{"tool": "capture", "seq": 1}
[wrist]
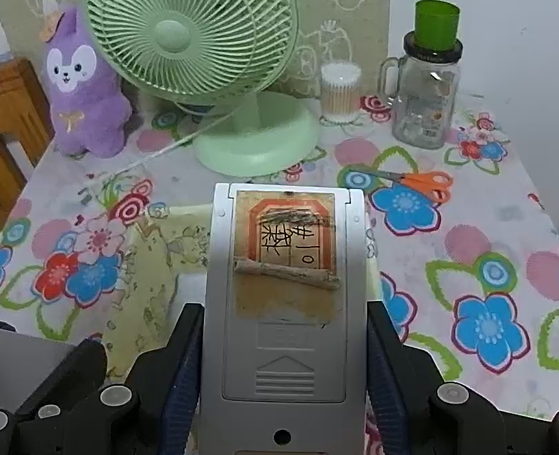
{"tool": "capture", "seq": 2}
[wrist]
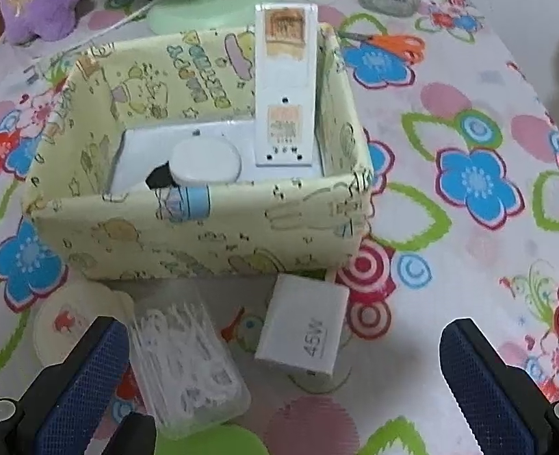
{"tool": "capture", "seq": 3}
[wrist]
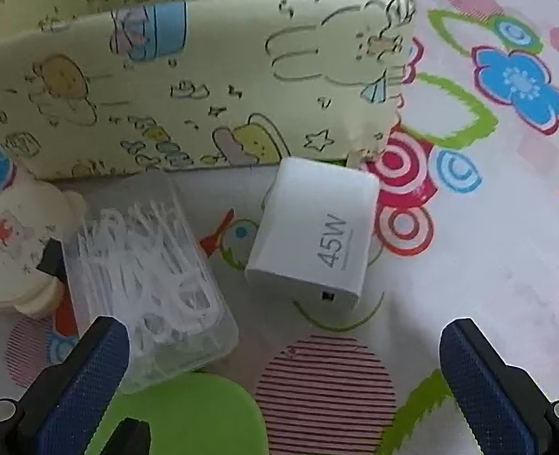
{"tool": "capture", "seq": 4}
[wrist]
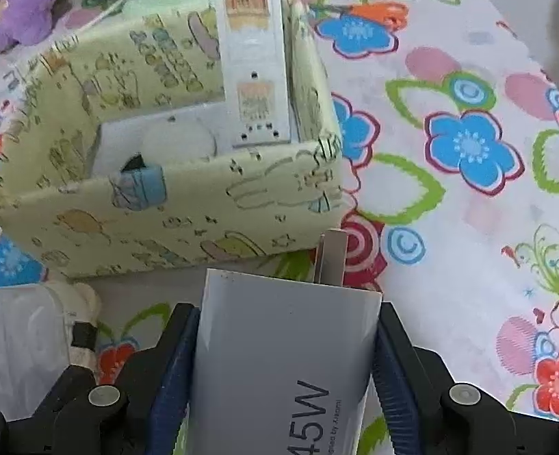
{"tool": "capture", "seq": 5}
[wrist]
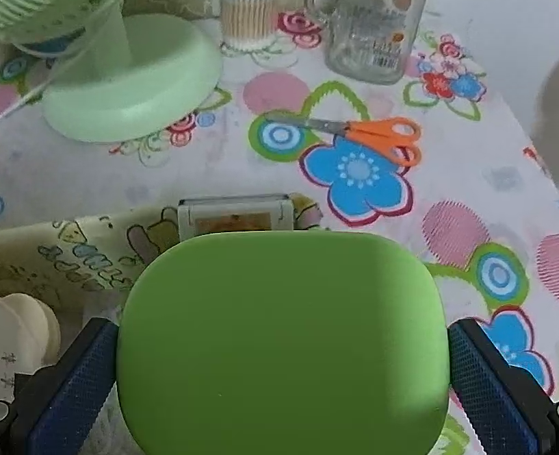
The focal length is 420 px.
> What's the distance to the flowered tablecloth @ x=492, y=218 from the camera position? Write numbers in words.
Twenty-nine centimetres.
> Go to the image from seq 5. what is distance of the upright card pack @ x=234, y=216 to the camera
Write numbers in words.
Fifteen centimetres.
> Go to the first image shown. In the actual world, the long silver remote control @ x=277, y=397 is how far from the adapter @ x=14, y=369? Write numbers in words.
Ten centimetres.
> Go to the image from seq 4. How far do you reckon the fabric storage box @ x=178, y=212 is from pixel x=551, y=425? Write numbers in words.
Eighteen centimetres.
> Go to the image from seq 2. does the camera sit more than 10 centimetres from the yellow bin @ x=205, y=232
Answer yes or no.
Yes.
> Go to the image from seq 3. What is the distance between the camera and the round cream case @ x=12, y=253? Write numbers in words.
Eighteen centimetres.
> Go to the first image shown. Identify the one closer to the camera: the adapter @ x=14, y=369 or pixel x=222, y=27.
The adapter @ x=14, y=369.
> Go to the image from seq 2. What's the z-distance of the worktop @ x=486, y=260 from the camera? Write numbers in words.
Twenty-eight centimetres.
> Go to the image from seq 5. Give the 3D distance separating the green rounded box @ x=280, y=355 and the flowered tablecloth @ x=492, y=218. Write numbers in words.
Twenty-five centimetres.
